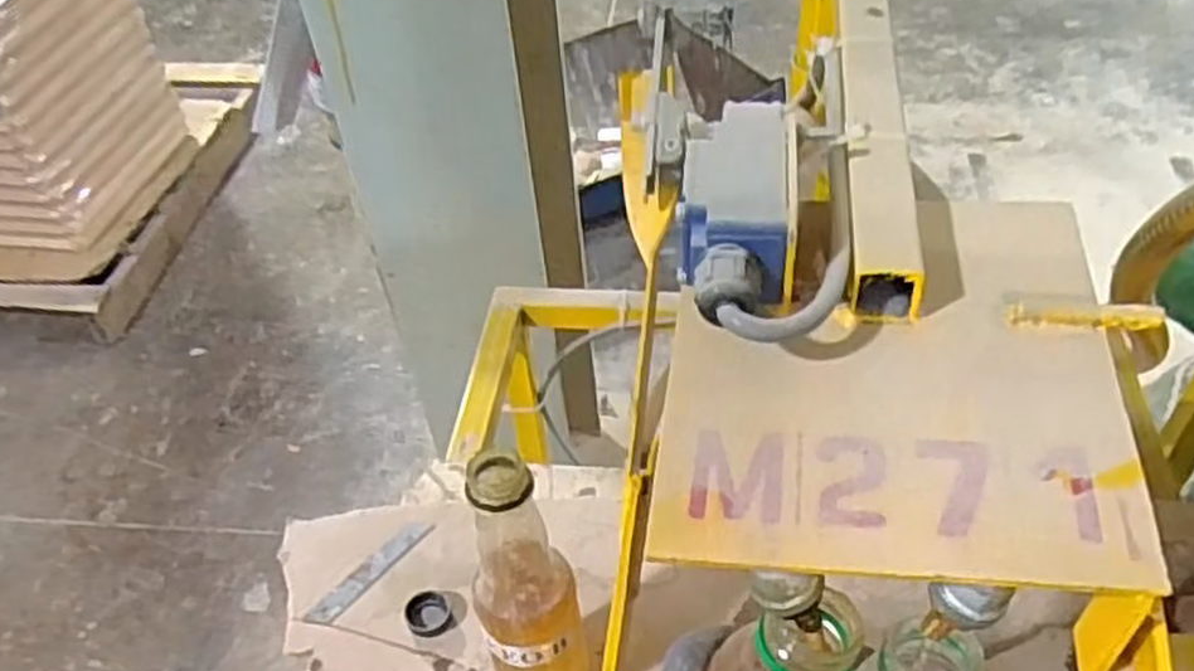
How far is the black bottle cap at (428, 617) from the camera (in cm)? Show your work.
Edges: (404, 614), (453, 614)
True size ≈ 3.3 cm
Apparent size = 453 - 404 = 49 px
Focal length ≈ 960 px
Distance = focal length · true size / apparent size = 960 · 3.3 / 49 = 64.7 cm
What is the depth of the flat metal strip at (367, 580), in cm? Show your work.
Edges: (314, 625), (423, 524)
True size ≈ 10.3 cm
Apparent size = √((423 - 314)² + (625 - 524)²) = 149 px
Distance = focal length · true size / apparent size = 960 · 10.3 / 149 = 66.4 cm
